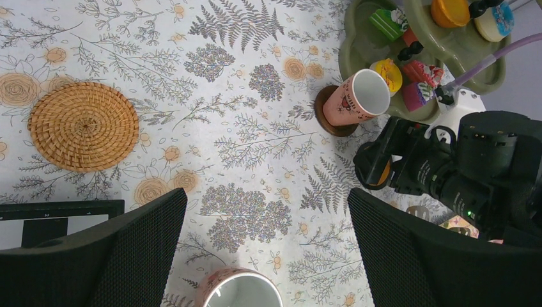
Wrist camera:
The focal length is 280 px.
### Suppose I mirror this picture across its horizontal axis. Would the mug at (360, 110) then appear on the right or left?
right

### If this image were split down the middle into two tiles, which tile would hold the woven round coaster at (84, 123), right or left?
left

